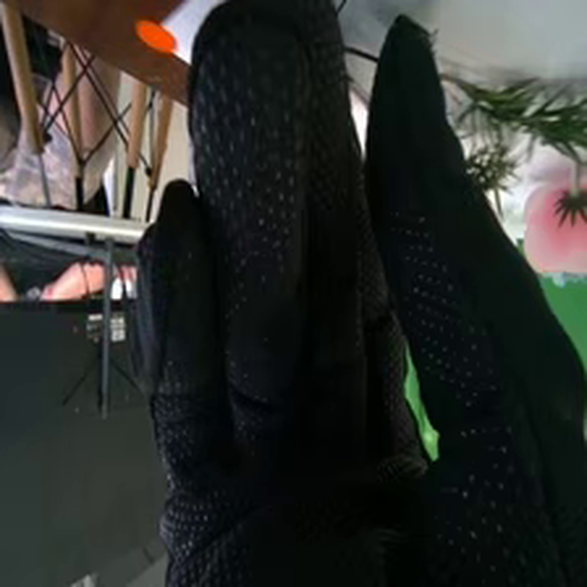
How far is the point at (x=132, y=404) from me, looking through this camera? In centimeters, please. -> 76.6 cm
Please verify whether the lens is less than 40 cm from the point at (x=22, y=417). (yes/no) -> No
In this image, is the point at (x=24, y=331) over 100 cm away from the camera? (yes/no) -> No
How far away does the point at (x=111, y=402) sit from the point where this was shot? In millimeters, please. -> 731 mm
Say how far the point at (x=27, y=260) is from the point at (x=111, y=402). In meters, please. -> 0.253 m
